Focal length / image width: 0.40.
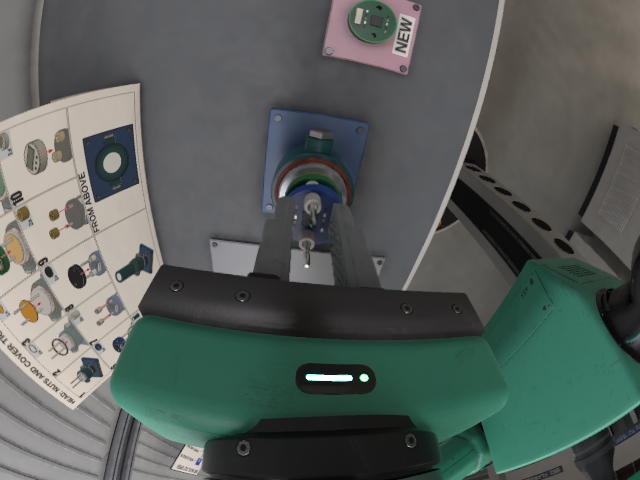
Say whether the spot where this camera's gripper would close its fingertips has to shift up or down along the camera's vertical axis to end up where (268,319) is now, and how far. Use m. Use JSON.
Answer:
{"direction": "down", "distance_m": 0.038}

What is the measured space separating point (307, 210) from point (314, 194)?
0.013 meters

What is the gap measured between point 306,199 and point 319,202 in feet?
0.033

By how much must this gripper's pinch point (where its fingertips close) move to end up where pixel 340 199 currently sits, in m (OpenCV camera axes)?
(0.021, -0.014, 0.034)

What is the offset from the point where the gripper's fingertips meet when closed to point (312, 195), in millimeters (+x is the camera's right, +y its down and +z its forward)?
(0, -15, 19)

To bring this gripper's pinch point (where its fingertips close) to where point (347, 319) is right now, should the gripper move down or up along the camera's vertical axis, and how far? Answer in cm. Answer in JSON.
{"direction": "down", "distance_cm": 3.9}

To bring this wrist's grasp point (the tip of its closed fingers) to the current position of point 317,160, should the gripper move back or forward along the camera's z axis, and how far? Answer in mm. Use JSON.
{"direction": "forward", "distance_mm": 50}

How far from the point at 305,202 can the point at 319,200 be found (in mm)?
10

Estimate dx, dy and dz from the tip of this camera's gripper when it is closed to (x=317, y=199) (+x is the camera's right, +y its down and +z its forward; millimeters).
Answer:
(3, -12, 16)

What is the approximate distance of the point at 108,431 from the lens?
1.290 ft

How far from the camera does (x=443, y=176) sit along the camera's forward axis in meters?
0.310

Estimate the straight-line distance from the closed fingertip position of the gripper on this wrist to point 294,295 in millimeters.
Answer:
95

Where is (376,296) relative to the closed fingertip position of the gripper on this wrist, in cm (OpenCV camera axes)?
(2.3, 3.5, -8.4)

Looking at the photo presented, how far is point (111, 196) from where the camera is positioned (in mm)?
246

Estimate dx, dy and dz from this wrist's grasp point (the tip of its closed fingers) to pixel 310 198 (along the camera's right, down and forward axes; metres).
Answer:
(-0.002, -0.012, 0.015)

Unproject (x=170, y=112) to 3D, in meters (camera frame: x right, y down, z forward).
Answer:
(-0.178, -0.151, 0.246)

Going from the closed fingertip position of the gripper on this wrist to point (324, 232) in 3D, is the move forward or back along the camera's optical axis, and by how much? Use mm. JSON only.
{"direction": "forward", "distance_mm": 43}

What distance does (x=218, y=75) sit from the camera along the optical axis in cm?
22.8

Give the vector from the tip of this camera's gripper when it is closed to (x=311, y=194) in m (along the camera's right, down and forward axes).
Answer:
(-0.001, -0.016, 0.020)

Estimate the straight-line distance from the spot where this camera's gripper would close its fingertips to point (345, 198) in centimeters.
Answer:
7.3
